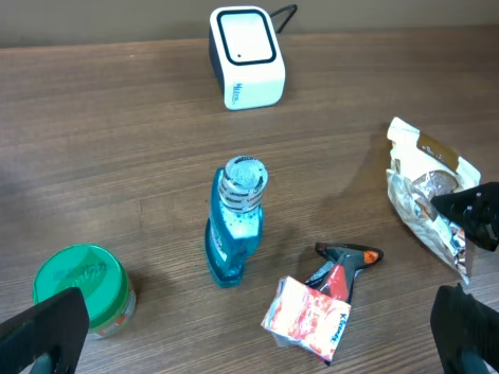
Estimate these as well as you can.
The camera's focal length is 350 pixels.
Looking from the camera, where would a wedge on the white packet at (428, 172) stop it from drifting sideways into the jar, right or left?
left
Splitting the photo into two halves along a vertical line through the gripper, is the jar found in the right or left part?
left
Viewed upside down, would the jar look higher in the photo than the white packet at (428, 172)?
yes
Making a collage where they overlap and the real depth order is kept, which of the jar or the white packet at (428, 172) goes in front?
the jar
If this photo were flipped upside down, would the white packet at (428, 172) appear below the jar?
yes
